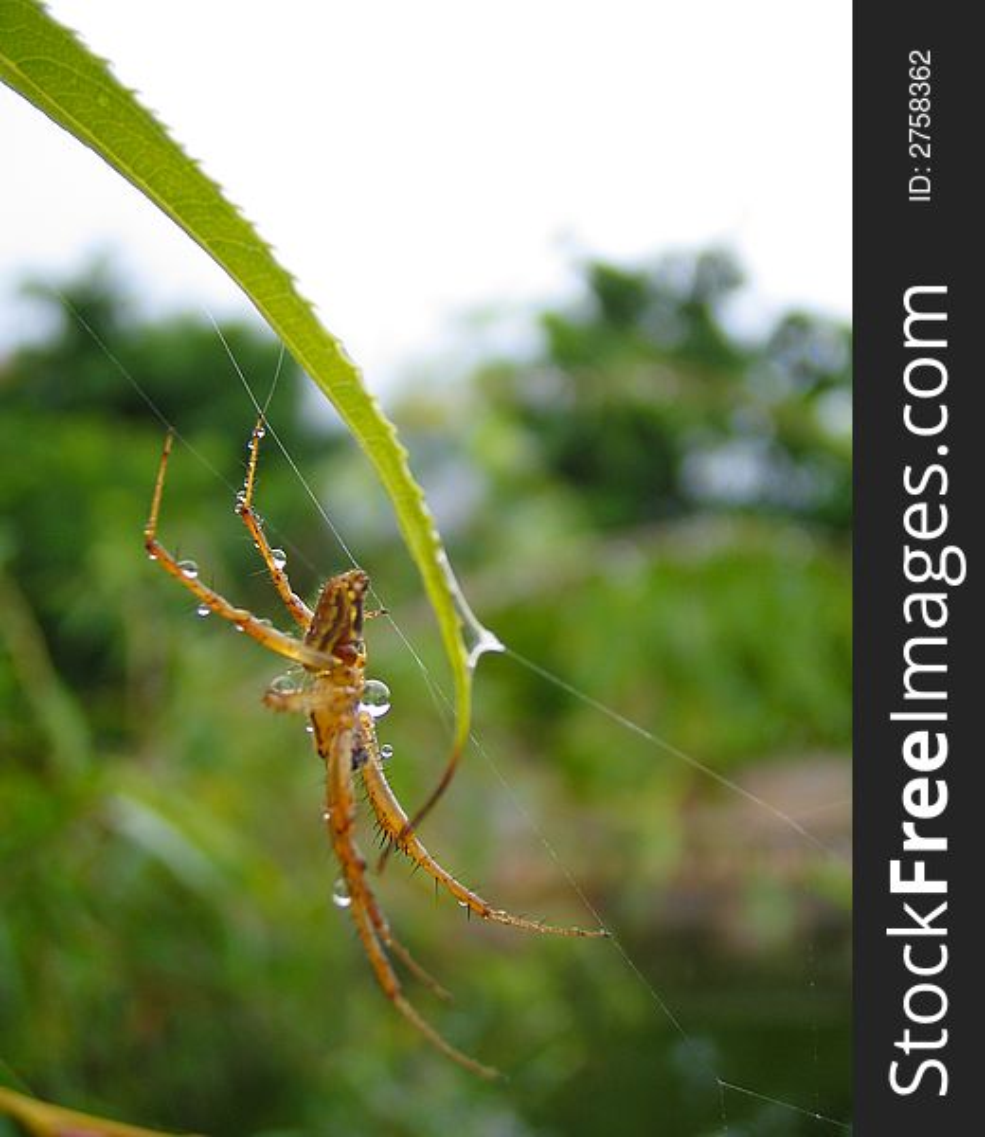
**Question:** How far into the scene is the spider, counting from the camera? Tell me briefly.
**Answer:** Approximately 10.5 centimeters.

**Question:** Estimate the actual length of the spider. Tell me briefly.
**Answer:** I'd say 3.8 centimeters.

